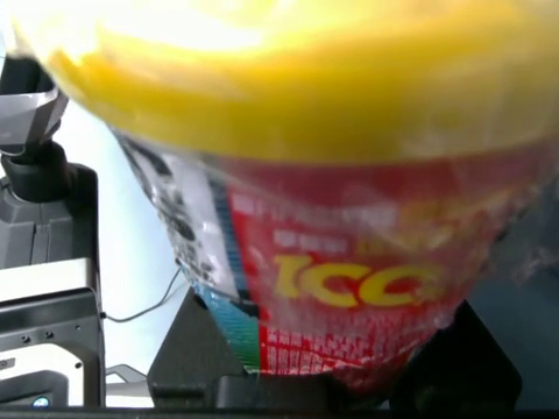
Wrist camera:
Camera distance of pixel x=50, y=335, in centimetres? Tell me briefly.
Approximately 48.6 cm.
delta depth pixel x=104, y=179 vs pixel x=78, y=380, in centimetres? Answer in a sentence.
Pixel x=104, y=179 sits 134.0 cm further back.
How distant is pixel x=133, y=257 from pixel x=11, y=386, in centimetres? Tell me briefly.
Best guess: 111.4 cm.
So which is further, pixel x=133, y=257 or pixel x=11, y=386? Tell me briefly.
Pixel x=133, y=257, by depth.
